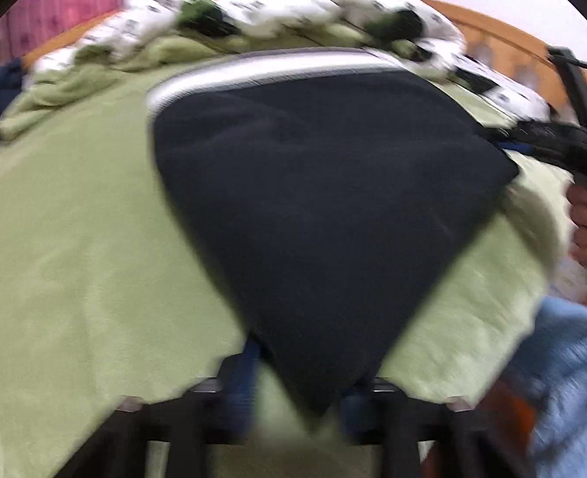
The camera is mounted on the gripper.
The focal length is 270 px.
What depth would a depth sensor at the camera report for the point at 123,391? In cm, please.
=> The z-distance from the camera to the point at 123,391 is 9.6 cm.
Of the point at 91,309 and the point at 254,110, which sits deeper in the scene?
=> From the camera's viewpoint, the farther of the point at 91,309 and the point at 254,110 is the point at 254,110.
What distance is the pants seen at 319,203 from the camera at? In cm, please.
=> The distance between the lens and the pants seen at 319,203 is 13.7 cm.
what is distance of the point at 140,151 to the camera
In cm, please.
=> From where the picture was taken, the point at 140,151 is about 24.6 cm away.
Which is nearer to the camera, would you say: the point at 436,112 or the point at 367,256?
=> Between the point at 436,112 and the point at 367,256, the one that comes first in depth is the point at 367,256.
